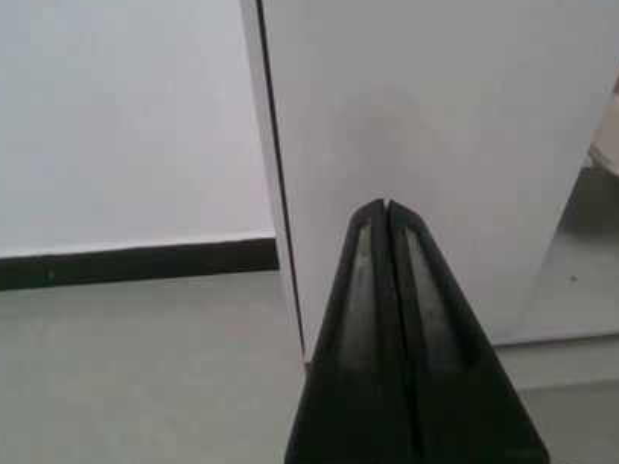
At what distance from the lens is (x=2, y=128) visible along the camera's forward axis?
0.607 meters

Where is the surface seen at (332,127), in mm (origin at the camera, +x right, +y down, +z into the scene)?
(15, -69, 326)

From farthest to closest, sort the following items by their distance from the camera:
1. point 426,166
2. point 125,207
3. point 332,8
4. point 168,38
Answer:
point 125,207, point 168,38, point 426,166, point 332,8

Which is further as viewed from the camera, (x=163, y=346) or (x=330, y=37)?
(x=163, y=346)

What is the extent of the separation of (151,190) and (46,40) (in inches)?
8.21

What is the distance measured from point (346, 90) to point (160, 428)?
50.4 cm

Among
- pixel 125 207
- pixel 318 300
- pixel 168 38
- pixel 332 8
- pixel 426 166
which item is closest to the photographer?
pixel 332 8

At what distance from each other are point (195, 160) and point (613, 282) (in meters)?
0.537

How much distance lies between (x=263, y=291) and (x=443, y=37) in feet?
1.694

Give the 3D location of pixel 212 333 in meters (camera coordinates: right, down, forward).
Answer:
(-0.137, 0.143, 0.704)

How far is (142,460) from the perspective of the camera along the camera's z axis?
23.71 inches

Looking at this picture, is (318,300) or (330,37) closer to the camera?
(330,37)

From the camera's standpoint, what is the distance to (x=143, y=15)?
52.7 cm

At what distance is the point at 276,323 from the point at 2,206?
0.394 meters

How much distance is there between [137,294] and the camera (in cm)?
75.3

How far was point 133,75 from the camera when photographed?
0.568 m

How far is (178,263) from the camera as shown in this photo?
2.435 feet

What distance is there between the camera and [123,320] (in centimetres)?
72.5

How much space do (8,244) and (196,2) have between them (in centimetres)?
44.6

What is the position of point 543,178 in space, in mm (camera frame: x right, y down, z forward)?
(178, -41, 367)

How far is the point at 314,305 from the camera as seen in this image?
1.480 ft

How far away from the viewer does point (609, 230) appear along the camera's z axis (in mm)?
615

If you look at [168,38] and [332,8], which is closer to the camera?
[332,8]
